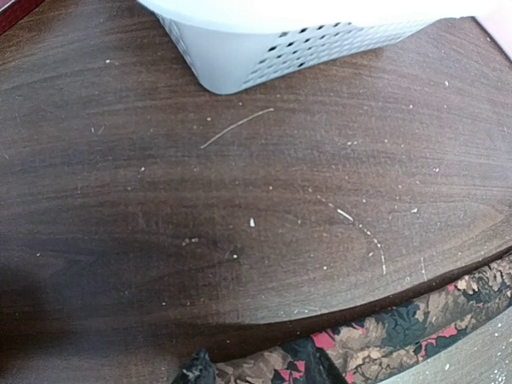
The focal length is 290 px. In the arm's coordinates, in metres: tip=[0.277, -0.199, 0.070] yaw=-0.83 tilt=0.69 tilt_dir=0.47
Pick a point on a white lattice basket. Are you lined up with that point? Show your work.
White lattice basket: at (238, 44)
Spot straight below the gripper: (237, 331)
Gap right in the picture ≈ -0.011 m
Gap up in the picture ≈ 0.120 m
Picture right, in the arm's axes = (cos(yaw), sin(yaw)) = (cos(-0.83), sin(-0.83)) = (0.675, -0.738)
Picture up, in the arm's axes = (-sin(yaw), cos(yaw)) = (0.738, 0.675)
Move = gap right × picture right + gap up × picture up = -0.011 × (0.675, -0.738) + 0.120 × (0.738, 0.675) = (0.081, 0.089) m
Goal = tip + move = (0.277, -0.199) + (0.081, 0.089) = (0.358, -0.110) m
Distance to move = √(0.081² + 0.089²) = 0.120 m
Lined up (within 0.02 m)? 0.120 ≥ 0.02, so no
